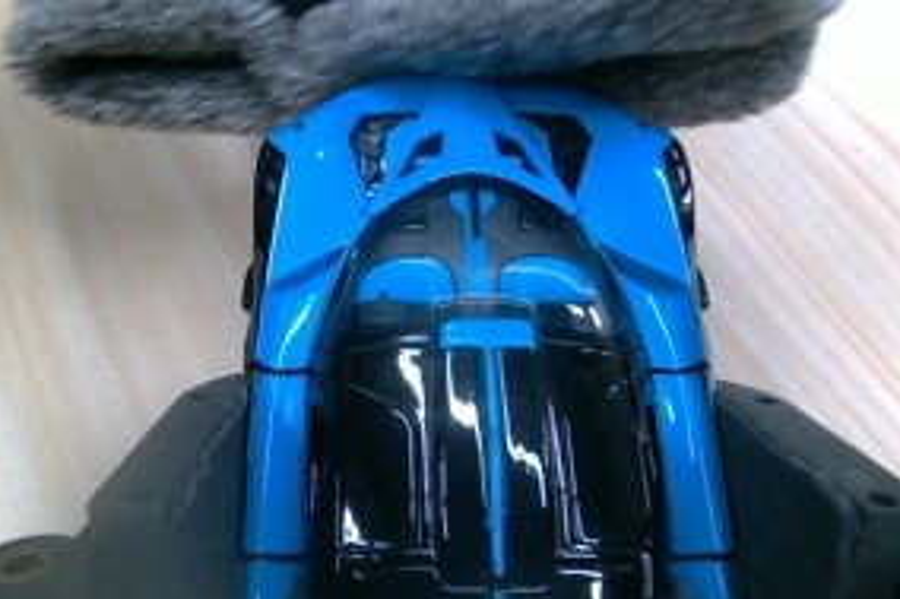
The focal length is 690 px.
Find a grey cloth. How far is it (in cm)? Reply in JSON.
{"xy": [166, 64], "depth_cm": 12.3}
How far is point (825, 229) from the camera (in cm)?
18.8
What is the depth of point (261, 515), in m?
0.078
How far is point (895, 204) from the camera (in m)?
0.191
